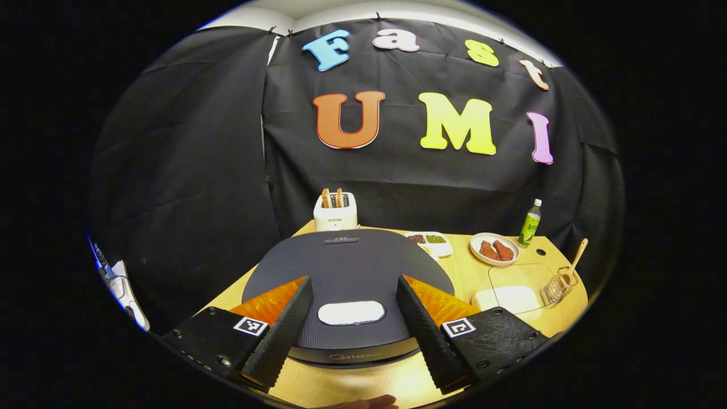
- Give the depth of the white toaster near 335,213 relative to the camera. (Unit: centimeters)
- 47.0cm
- Depth estimate for the white oval button near 351,313, please. (Unit: centimeters)
- 12.0cm
- Tell me which of the pale wooden table near 471,278 and pixel 285,246 is more distant from the lens.
- The pale wooden table near 471,278
- What's the as-the-crow-flies distance from the pale wooden table near 471,278 to the dark grey round-lidded rice cooker near 346,272? (Unit: centimeters)
- 39.6cm
- Please report the distance between the lens and the dark grey round-lidded rice cooker near 346,272. (Unit: centimeters)
- 17.8cm
